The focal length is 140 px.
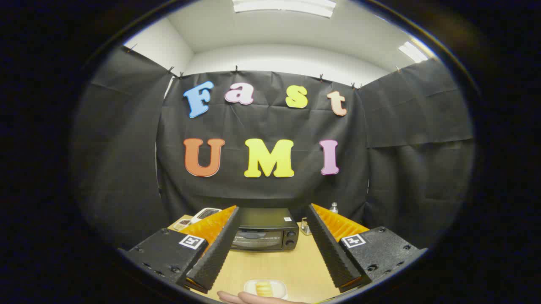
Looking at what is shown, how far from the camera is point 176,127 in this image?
864 mm

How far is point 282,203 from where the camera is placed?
35.20 inches

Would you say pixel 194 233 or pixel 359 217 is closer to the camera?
pixel 194 233

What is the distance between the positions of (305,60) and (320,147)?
1.173m

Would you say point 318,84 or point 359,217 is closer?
point 359,217

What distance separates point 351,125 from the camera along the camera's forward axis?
1058mm

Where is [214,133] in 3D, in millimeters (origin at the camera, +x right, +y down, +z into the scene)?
(-432, -202, 924)

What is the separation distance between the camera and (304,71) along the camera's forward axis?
1.123 meters

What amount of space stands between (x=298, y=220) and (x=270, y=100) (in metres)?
1.073

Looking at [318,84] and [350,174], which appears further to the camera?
[318,84]

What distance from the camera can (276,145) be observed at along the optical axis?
98.2 centimetres

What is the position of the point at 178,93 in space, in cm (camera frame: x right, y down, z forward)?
(-85.3, -65.7, 89.4)

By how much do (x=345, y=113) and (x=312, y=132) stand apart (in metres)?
0.416

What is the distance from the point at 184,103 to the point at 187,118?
187mm

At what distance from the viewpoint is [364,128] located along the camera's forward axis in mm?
1056

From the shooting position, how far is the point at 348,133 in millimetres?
1048

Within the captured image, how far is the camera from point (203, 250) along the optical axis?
0.195 feet
